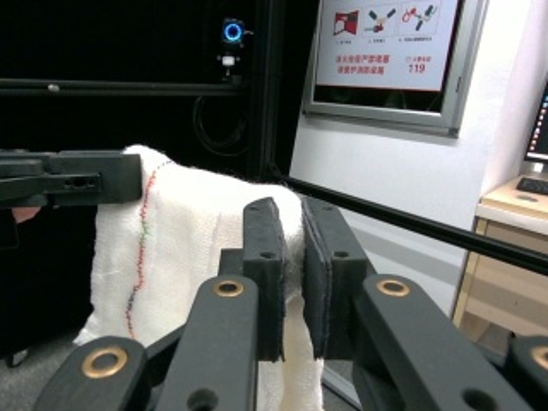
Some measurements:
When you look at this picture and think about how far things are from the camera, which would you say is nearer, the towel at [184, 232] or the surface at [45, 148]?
The towel at [184, 232]
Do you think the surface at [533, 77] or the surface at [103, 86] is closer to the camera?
The surface at [103, 86]
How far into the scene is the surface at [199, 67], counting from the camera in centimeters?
132.1 centimetres
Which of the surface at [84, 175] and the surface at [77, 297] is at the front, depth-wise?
The surface at [84, 175]
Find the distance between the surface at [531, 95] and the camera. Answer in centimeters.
130.1 centimetres
